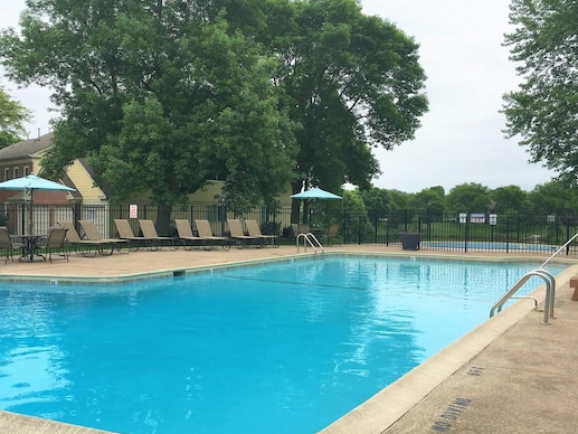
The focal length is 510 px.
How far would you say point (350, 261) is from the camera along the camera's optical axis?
18.0 meters

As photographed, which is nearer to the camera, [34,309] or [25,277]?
[34,309]

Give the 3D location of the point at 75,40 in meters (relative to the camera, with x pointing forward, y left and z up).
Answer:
(21.48, 9.00, 7.42)

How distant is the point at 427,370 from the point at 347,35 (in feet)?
78.4

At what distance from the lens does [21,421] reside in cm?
331

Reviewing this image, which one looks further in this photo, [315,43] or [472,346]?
[315,43]

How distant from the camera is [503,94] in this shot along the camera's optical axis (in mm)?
26483

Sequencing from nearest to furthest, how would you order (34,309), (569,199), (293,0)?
(34,309) → (293,0) → (569,199)

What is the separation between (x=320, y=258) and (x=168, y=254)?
5.30 metres

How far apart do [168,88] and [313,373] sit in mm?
17766

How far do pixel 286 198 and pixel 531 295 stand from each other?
26.8 metres

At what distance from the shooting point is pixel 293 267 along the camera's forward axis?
50.9 ft

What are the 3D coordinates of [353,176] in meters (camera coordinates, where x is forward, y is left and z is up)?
(32.90, -4.11, 2.59)

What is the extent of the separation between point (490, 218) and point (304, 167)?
1119 cm

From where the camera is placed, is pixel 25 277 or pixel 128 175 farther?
pixel 128 175

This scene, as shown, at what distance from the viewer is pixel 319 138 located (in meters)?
28.3

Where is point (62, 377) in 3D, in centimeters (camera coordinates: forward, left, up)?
(538, 243, -172)

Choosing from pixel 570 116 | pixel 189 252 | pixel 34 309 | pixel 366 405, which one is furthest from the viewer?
pixel 570 116

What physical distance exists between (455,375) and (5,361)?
4.98 m

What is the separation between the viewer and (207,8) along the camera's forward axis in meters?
22.6

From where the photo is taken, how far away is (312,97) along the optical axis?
30045 millimetres

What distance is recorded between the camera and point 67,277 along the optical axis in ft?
36.7

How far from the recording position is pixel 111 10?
21719 millimetres
